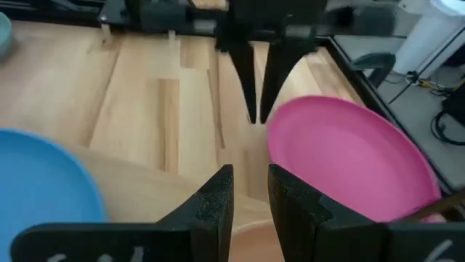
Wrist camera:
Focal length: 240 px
With the gripper as reference, the magenta plate @ column 349, row 157 sits to the right.
The along-axis distance from the fingertips to the magenta plate @ column 349, row 157 works out to 173 millimeters.
